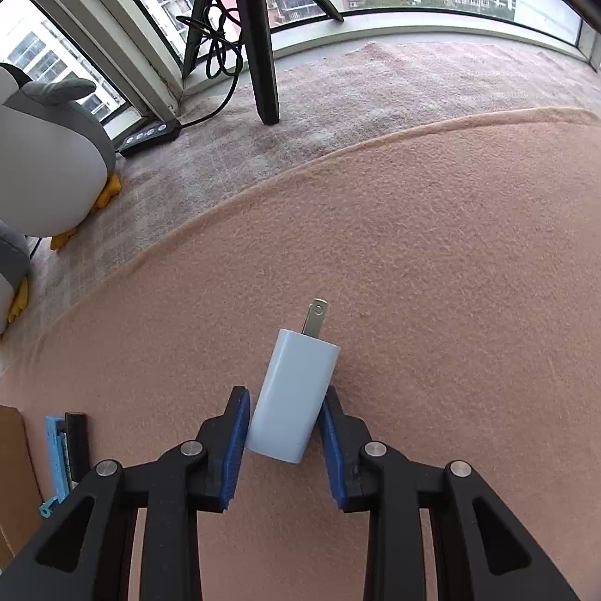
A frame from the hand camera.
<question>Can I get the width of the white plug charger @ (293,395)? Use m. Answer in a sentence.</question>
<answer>The real width of the white plug charger @ (293,395) is roughly 0.023 meters.</answer>
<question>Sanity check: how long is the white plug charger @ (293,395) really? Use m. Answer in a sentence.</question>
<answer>The length of the white plug charger @ (293,395) is about 0.063 meters.</answer>
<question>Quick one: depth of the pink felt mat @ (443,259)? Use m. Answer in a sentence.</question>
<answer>The distance from the camera to the pink felt mat @ (443,259) is 0.125 meters.</answer>
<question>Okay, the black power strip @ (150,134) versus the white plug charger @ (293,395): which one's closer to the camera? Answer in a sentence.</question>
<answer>For the black power strip @ (150,134) versus the white plug charger @ (293,395), closer to the camera is the white plug charger.</answer>
